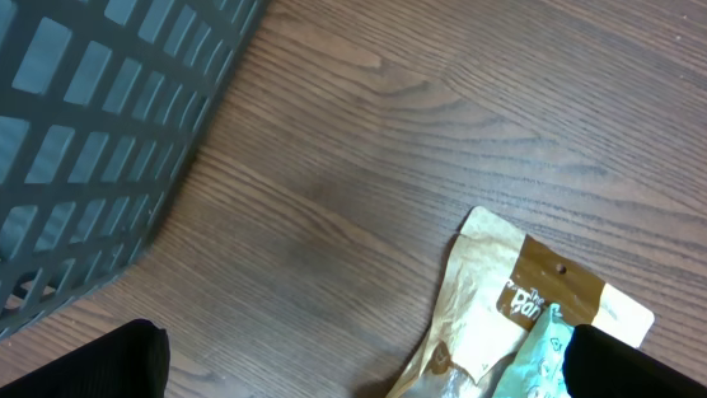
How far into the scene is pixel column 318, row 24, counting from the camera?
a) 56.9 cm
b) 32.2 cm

b) 32.2 cm

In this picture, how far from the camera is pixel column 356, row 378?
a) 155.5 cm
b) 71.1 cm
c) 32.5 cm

c) 32.5 cm

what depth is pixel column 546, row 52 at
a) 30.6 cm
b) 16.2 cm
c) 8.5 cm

a) 30.6 cm

